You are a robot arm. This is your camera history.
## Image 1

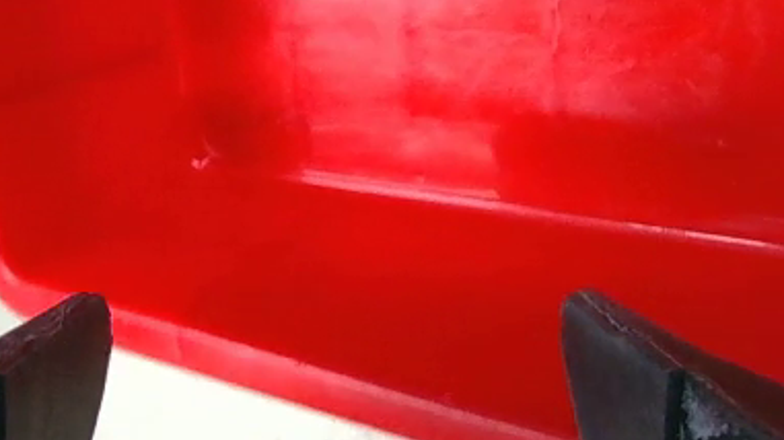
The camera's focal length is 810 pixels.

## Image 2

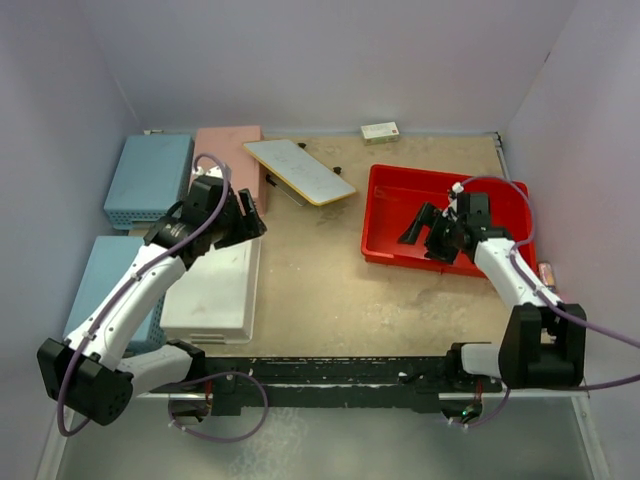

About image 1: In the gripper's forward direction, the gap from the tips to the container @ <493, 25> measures 79 millimetres.
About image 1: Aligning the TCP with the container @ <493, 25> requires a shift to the right.
